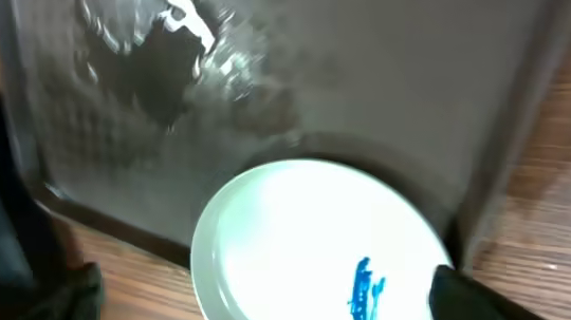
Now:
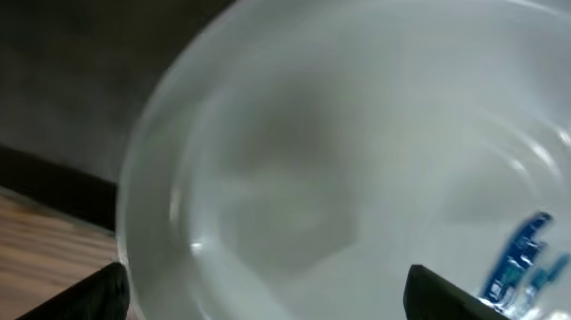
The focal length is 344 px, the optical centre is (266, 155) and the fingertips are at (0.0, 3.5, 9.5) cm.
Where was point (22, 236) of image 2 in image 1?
[149, 275]
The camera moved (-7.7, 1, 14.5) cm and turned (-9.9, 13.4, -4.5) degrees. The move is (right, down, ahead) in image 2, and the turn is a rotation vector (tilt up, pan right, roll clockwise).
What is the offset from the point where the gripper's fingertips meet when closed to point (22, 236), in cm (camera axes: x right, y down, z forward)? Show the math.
Match in image 1: (149, 275)
Lens distortion: small
With the camera's turn undone = (149, 275) rotated by (9.9, -13.4, 4.5) degrees = (50, 208)
Shift in x = 50 − 22 = 28 px
Pixels from centre = 50 − 266 = -216 px
Depth = (focal length × move right − pixels from centre × move ahead) / shift = (344 × (-7.7) − (-216) × 14.5) / 28 = (-2648.8 − (-3132)) / 28 = 483.2 / 28 = 17.3 cm
Right of the camera ≈ -12.4 cm
Down from the camera ≈ 4.1 cm
Offset = (right, down, depth) − fingertips = (-12.4, 4.1, 17.3) − (0.0, 3.5, 9.5) = (-12.4, 0.6, 7.8) cm
Would closing now pinch that exact spot? no
